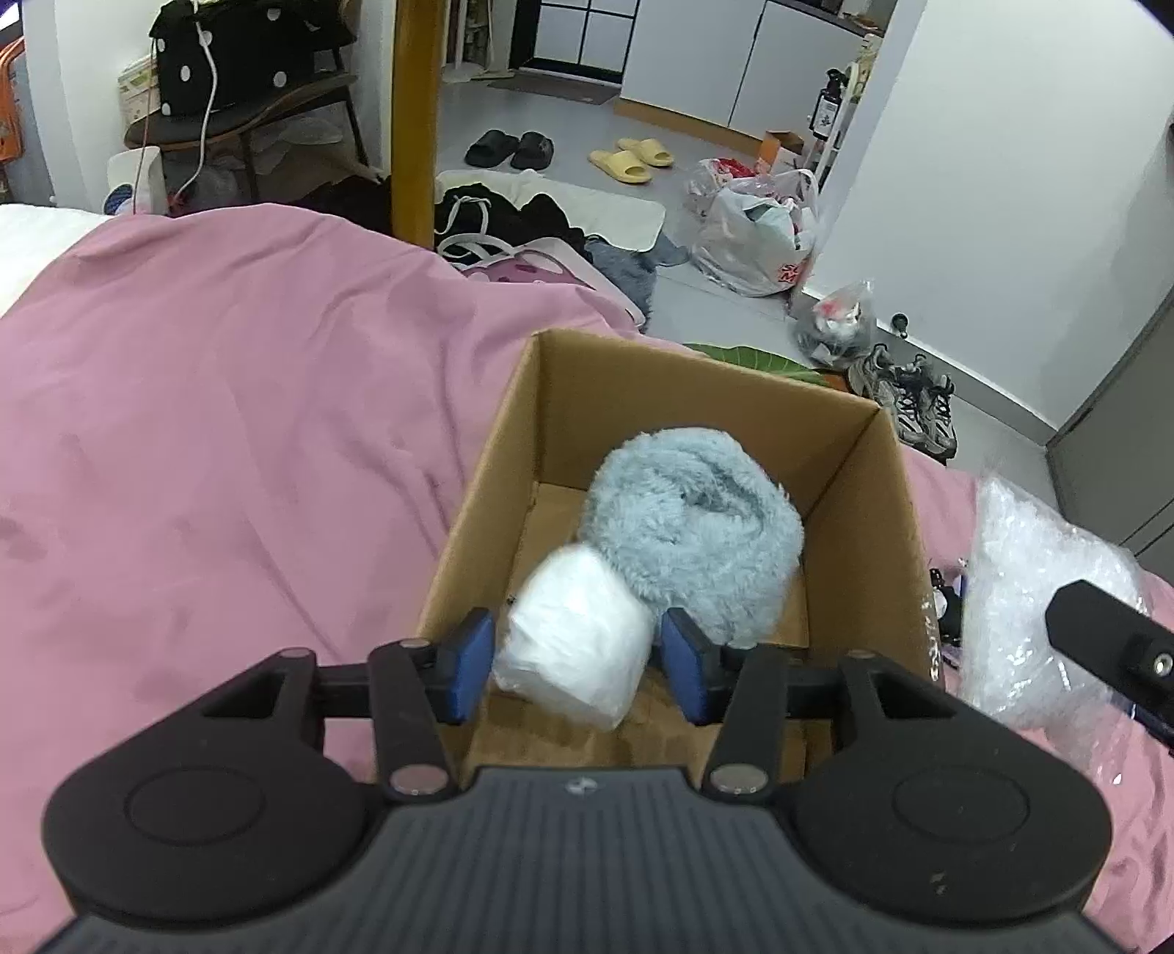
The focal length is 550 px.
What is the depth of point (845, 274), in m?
1.091
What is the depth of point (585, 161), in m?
1.549
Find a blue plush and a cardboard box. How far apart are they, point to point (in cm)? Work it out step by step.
Blue plush: at (682, 511), depth ≈ 19.6 cm
Cardboard box: at (580, 392), depth ≈ 23.1 cm
Offset in the image plane ≈ 6.2 cm
Depth offset = 23.1 − 19.6 = 3.5 cm
Straight-line distance = √(offset in the image plane² + depth offset²) = √(6.2² + 3.5²) = 7.1 cm
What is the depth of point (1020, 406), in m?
1.101
